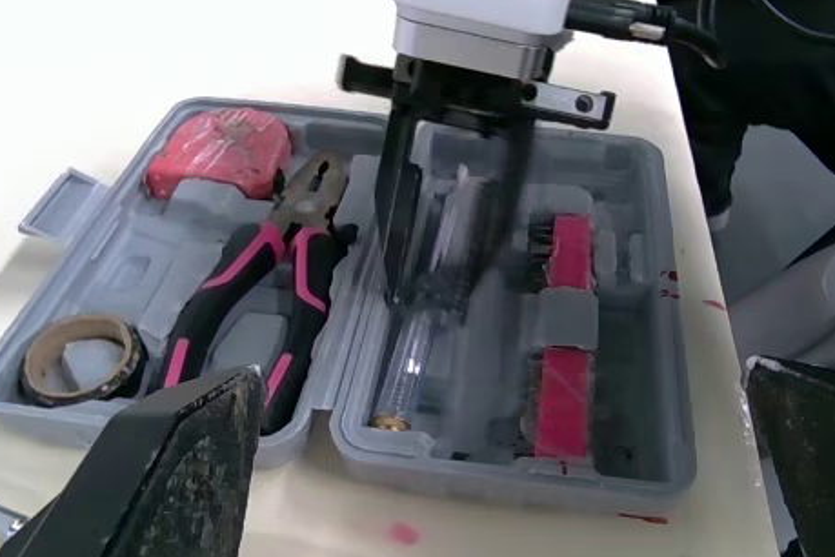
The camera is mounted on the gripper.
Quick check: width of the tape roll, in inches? Around 1.6 inches
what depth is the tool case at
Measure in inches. Around 11.5 inches
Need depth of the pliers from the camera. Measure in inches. Around 11.2 inches
